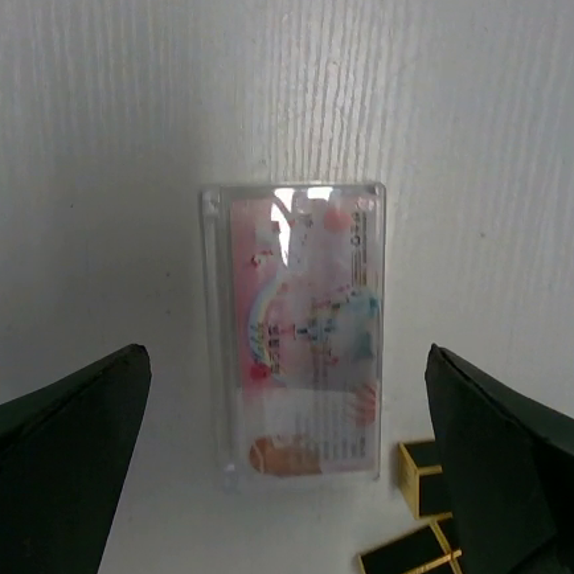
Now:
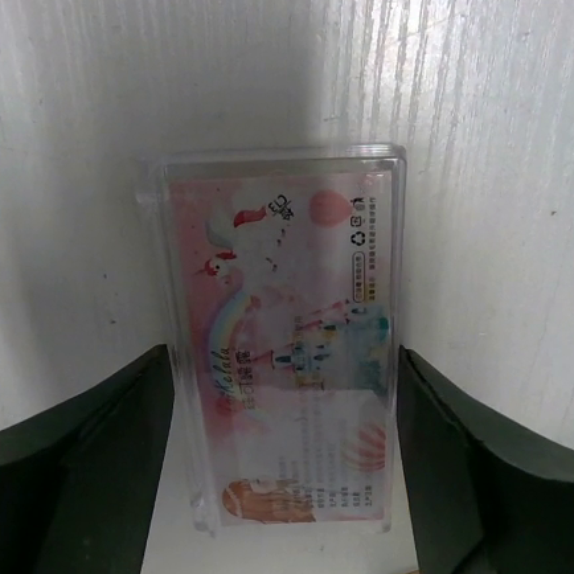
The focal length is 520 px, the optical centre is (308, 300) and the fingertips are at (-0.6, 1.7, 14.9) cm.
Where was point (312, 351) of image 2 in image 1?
[323, 324]
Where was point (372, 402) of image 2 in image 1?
[365, 366]
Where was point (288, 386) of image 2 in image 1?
[305, 353]
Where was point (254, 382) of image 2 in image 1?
[280, 351]
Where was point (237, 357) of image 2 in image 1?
[269, 330]
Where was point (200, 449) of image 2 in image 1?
[233, 411]
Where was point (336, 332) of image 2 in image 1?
[340, 310]
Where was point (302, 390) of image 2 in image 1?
[315, 357]
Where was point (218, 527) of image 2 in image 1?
[244, 481]
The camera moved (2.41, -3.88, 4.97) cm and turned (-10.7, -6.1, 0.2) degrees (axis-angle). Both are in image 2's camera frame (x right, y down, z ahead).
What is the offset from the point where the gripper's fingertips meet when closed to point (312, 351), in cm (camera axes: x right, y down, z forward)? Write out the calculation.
Same point in image 1: (323, 324)
Lens distortion: small
Corrected for the turn = (323, 324) rotated by (10.7, 6.1, -0.2) degrees = (379, 226)
Disparity in y = 226 − 351 = -125 px
Pixels from centre = 226 − 300 = -74 px
Depth = (focal length × move down − pixels from centre × move ahead) ÷ disparity = (520 × (-3.88) − (-74) × 4.97) ÷ (-125) = (-2017.6 − (-367.78)) ÷ (-125) = -1649.82 ÷ (-125) = 13.2 cm
Right of the camera = (x − centre x) × depth ÷ focal length = (312 − 308) × 13.2 ÷ 520 = 0.1 cm
Down from the camera = (y − centre y) × depth ÷ focal length = (351 − 300) × 13.2 ÷ 520 = 1.3 cm
From the fingertips = (right, down, depth) − fingertips = (0.1, 1.3, 13.2) − (-0.6, 1.7, 14.9) = (0.7, -0.4, -1.7) cm
Would closing now pinch that exact spot? maybe
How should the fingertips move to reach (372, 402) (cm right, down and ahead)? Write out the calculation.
Same point in image 1: (365, 366)
Lens distortion: small
Corrected for the turn = (365, 366) rotated by (10.7, 6.1, -0.2) degrees = (422, 268)
Disparity in y = 268 − 402 = -134 px
Pixels from centre = 268 − 300 = -32 px
Depth = (focal length × move down − pixels from centre × move ahead) ÷ disparity = (520 × (-3.88) − (-32) × 4.97) ÷ (-134) = (-2017.6 − (-159.04)) ÷ (-134) = -1858.56 ÷ (-134) = 13.9 cm
Right of the camera = (x − centre x) × depth ÷ focal length = (372 − 308) × 13.9 ÷ 520 = 1.7 cm
Down from the camera = (y − centre y) × depth ÷ focal length = (402 − 300) × 13.9 ÷ 520 = 2.7 cm
From the fingertips = (right, down, depth) − fingertips = (1.7, 2.7, 13.9) − (-0.6, 1.7, 14.9) = (2.3, 1.0, -1.0) cm
Would closing now pinch that exact spot? maybe
